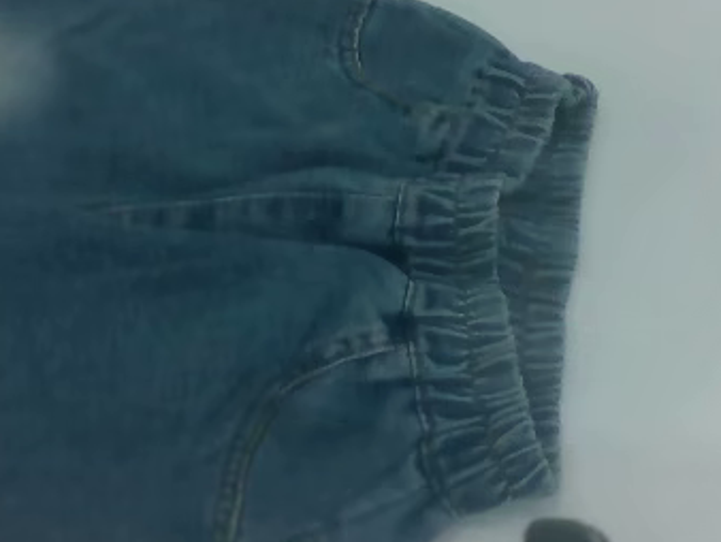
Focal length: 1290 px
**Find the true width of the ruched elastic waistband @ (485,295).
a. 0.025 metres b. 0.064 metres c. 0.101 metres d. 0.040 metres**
b

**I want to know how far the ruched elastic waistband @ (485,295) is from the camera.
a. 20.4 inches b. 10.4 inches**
a

